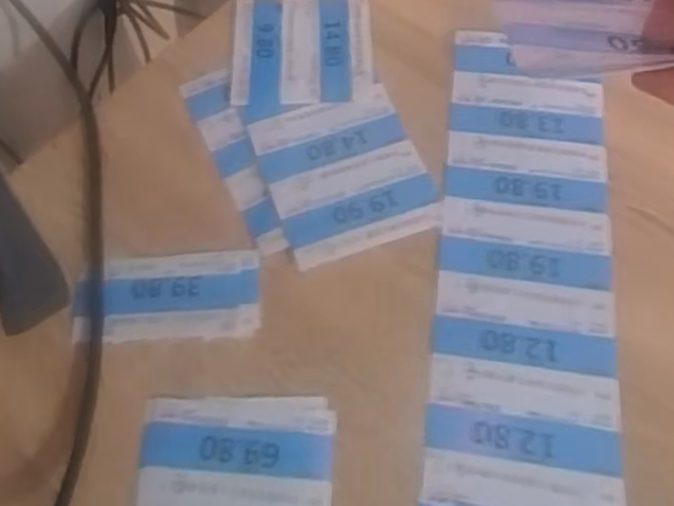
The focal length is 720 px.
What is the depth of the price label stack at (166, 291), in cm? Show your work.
Edges: (72, 306), (260, 293)
Physical size ~ 8.9 cm
Apparent size = sqrt((260 - 72)**2 + (306 - 293)**2) = 188 px
Depth = focal length * physical size / apparent size = 720 * 8.9 / 188 = 34.1 cm
